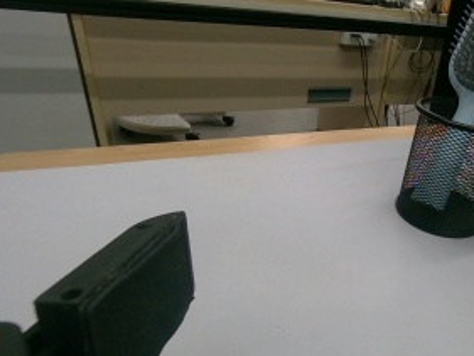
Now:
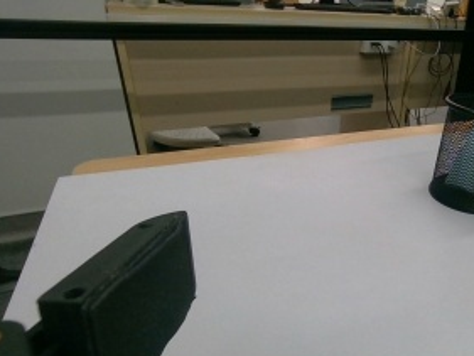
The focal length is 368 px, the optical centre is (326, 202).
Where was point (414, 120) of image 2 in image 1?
[392, 117]
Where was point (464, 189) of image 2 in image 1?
[433, 208]
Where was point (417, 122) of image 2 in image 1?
[395, 119]
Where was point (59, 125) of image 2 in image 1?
[5, 105]
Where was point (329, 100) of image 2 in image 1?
[306, 92]
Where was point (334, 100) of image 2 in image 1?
[311, 92]
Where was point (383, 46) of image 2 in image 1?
[363, 38]
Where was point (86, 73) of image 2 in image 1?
[36, 49]
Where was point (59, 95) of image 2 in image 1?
[4, 71]
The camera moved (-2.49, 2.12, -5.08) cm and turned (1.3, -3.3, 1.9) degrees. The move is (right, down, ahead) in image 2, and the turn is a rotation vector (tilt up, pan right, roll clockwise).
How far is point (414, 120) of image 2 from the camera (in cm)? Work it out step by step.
In image 1: (392, 117)
Lens distortion: small
Corrected for the turn = (392, 117) rotated by (-1.3, 3.3, -1.9) degrees = (411, 122)
Disparity in x = 411 - 414 = -3 px, too small to triangulate
Depth by eye: about 180.8 cm
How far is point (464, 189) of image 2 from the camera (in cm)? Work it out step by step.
In image 1: (433, 208)
Lens distortion: small
Corrected for the turn = (433, 208) rotated by (-1.3, 3.3, -1.9) degrees = (457, 213)
Disparity in y = 213 - 189 = 24 px
Pixels from centre = 213 - 202 = 11 px
Depth = (focal length * move down - pixels from centre * move ahead) / disparity = (368 * 2.12 - 11 * (-5.08)) / 24 = (780.16 - (-55.88)) / 24 = 836.04 / 24 = 34.8 cm
